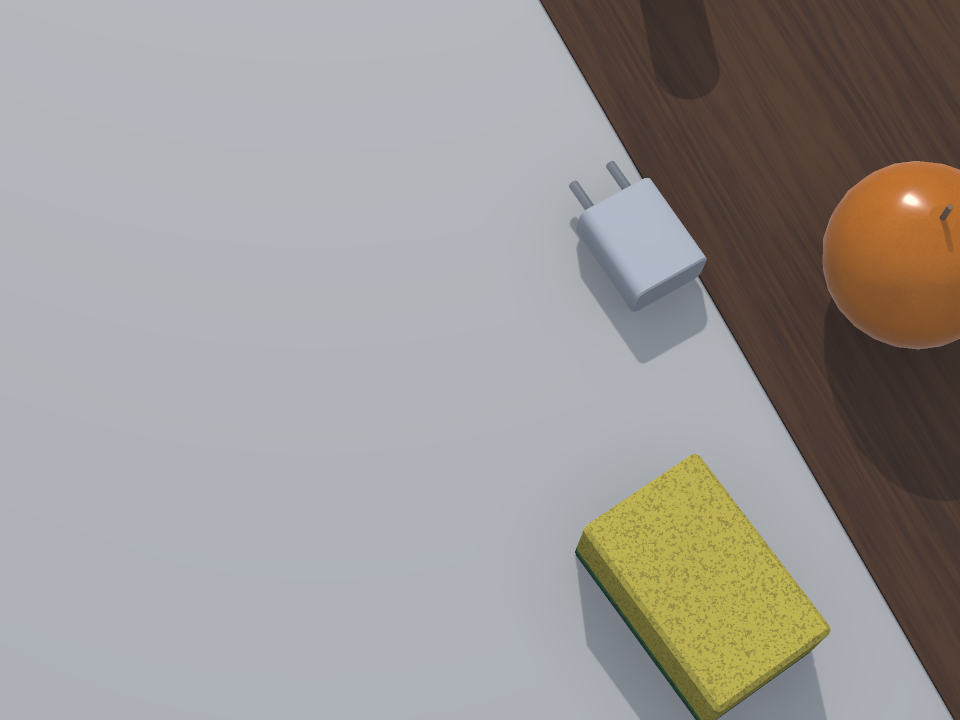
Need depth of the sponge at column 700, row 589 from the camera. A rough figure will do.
0.72 m
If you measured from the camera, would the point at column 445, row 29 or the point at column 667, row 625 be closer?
the point at column 667, row 625
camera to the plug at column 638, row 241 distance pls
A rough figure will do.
0.78 m
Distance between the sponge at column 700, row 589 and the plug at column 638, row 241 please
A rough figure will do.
0.15 m
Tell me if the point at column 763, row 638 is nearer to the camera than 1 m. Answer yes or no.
yes
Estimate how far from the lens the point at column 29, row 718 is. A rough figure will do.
0.72 m
